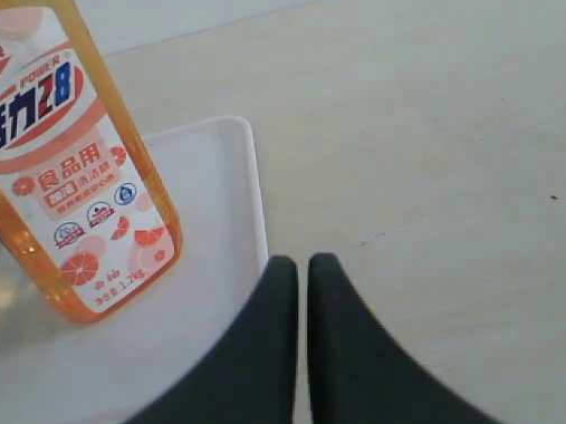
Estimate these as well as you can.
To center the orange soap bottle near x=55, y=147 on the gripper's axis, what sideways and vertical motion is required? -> 12.7 cm to the left, then 3.0 cm down
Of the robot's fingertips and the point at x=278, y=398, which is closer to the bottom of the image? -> the point at x=278, y=398
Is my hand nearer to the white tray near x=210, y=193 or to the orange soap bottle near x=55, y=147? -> the orange soap bottle
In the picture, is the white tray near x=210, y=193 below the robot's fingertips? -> no
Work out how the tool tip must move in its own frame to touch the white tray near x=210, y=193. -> 6.8 cm to the left, then 11.2 cm down, then 28.5 cm forward
